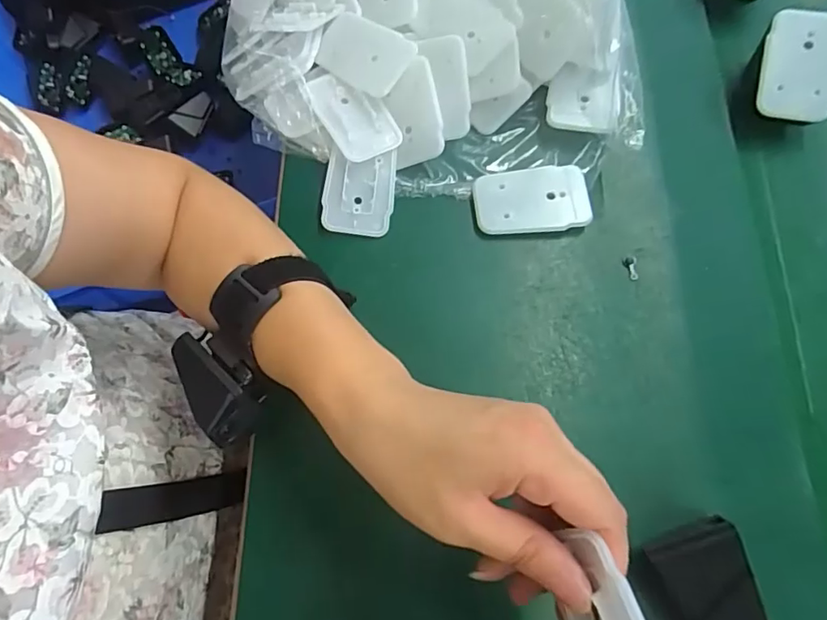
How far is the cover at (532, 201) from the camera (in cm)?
34.0
